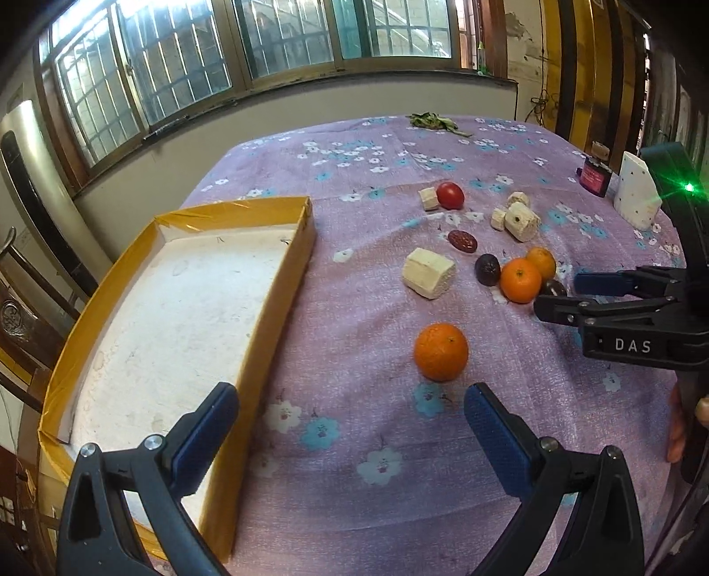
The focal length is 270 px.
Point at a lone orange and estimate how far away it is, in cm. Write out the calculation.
Location: (440, 351)
Endpoints: (441, 322), (441, 383)
Apparent size = 383 - 322 = 61 px
True size ≈ 3.6 cm
Depth = focal length * true size / apparent size = 270 * 3.6 / 61 = 15.9 cm
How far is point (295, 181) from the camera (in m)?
0.370
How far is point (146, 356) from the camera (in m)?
0.194
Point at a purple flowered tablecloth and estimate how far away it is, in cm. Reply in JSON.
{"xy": [355, 443], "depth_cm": 14.5}
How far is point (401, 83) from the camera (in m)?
0.925
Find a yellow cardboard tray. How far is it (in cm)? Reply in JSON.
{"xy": [284, 284], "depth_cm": 19.4}
